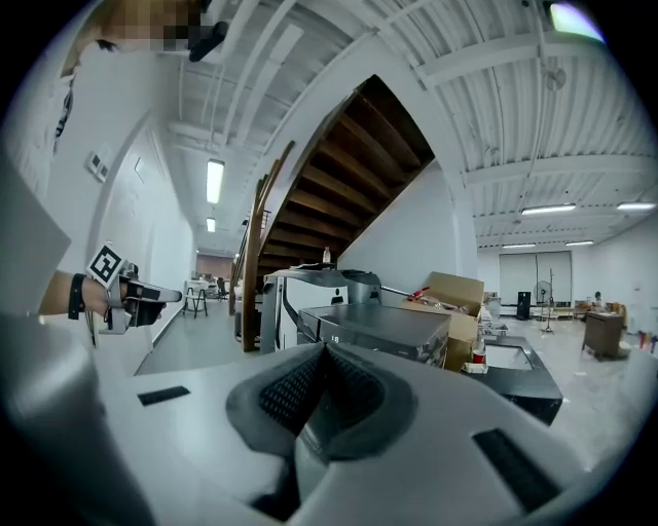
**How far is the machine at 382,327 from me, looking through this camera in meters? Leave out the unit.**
0.52

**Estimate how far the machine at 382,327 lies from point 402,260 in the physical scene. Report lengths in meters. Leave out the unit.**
1.45

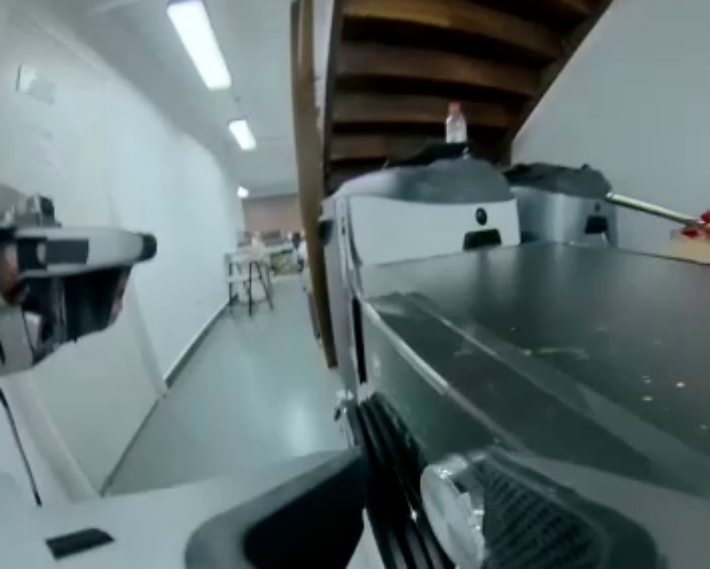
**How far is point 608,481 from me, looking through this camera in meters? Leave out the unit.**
0.06

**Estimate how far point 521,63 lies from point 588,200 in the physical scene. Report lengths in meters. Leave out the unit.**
0.95

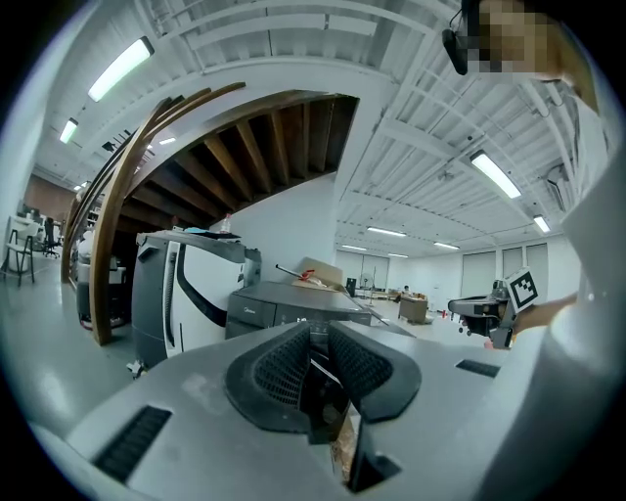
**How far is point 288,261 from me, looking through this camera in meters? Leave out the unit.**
1.96

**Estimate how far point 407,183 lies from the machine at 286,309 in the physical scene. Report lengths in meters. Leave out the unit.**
2.61

